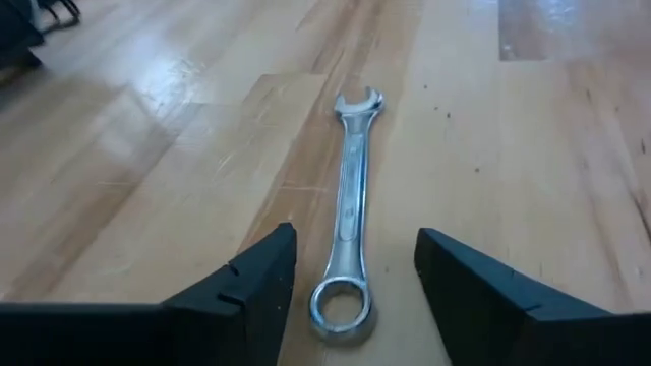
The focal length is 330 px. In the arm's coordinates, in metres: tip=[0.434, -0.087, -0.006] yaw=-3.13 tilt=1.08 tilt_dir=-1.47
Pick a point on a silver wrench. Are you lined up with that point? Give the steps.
Silver wrench: at (350, 193)
Going straight down, the gripper lands at: (359, 246)
Gap right in the image: about -0.002 m
Gap up in the image: about 0.022 m
Image right, in the arm's axes = (cos(yaw), sin(yaw)) = (cos(-3.13), sin(-3.13)) = (-1.000, -0.012)
Image up, in the arm's axes = (-sin(yaw), cos(yaw)) = (0.012, -1.000)
Move = gap right * image right + gap up * image up = -0.002 * (-1.000, -0.012) + 0.022 * (0.012, -1.000) = (0.002, -0.022) m
Target = tip + move = (0.434, -0.087) + (0.002, -0.022) = (0.436, -0.109) m
Distance to move = sqrt(0.002^2 + (-0.022)^2) = 0.022 m
Lined up (within 0.02 m)? 0.022 >= 0.02, so no
